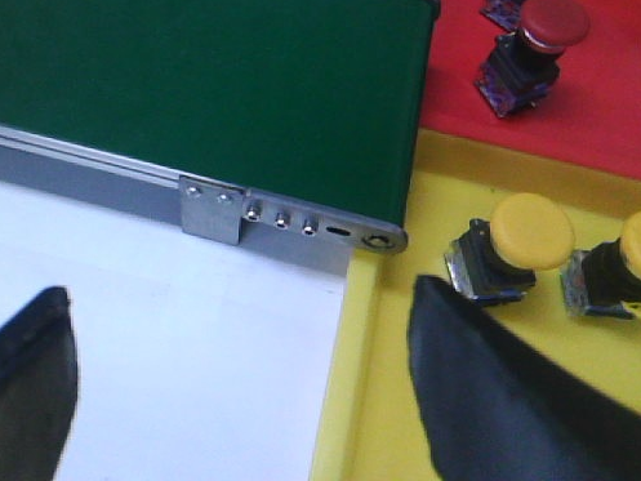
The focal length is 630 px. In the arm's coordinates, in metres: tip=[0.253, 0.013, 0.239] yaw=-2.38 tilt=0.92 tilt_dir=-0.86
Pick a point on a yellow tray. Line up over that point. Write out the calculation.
Yellow tray: pixel (369, 439)
Spot straight below the gripper: (228, 472)
Error right in the picture ≈ 0.070 m
Error up in the picture ≈ 0.014 m
Picture right, in the arm's axes = (cos(yaw), sin(yaw)) = (cos(-2.38), sin(-2.38)) = (-0.724, -0.690)
Picture up, in the arm's axes = (-sin(yaw), cos(yaw)) = (0.690, -0.724)
Move = error right * picture right + error up * picture up = 0.070 * (-0.724, -0.690) + 0.014 * (0.690, -0.724) = (-0.041, -0.058) m
Goal = tip + move = (0.253, 0.013) + (-0.041, -0.058) = (0.212, -0.045) m
Length of the move = sqrt((-0.041)^2 + (-0.058)^2) = 0.071 m
Lined up to begin with (within 0.02 m)? 0.071 >= 0.02, so no
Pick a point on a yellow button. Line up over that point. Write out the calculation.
Yellow button: pixel (533, 236)
Spot straight below the gripper: (228, 472)
Error right in the picture ≈ 0.140 m
Error up in the picture ≈ 0.089 m
Picture right, in the arm's axes = (cos(yaw), sin(yaw)) = (cos(-2.38), sin(-2.38)) = (-0.724, -0.690)
Picture up, in the arm's axes = (-sin(yaw), cos(yaw)) = (0.690, -0.724)
Move = error right * picture right + error up * picture up = 0.140 * (-0.724, -0.690) + 0.089 * (0.690, -0.724) = (-0.040, -0.161) m
Goal = tip + move = (0.253, 0.013) + (-0.040, -0.161) = (0.213, -0.148) m
Length of the move = sqrt((-0.040)^2 + (-0.161)^2) = 0.166 m
Lined up to begin with (within 0.02 m)? 0.166 >= 0.02, so no
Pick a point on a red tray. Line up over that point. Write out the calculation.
Red tray: pixel (596, 119)
Spot straight below the gripper: (228, 472)
Error right in the picture ≈ 0.241 m
Error up in the picture ≈ 0.204 m
Picture right, in the arm's axes = (cos(yaw), sin(yaw)) = (cos(-2.38), sin(-2.38)) = (-0.724, -0.690)
Picture up, in the arm's axes = (-sin(yaw), cos(yaw)) = (0.690, -0.724)
Move = error right * picture right + error up * picture up = 0.241 * (-0.724, -0.690) + 0.204 * (0.690, -0.724) = (-0.034, -0.314) m
Goal = tip + move = (0.253, 0.013) + (-0.034, -0.314) = (0.219, -0.301) m
Length of the move = sqrt((-0.034)^2 + (-0.314)^2) = 0.316 m
Lined up to begin with (within 0.02 m)? 0.316 >= 0.02, so no
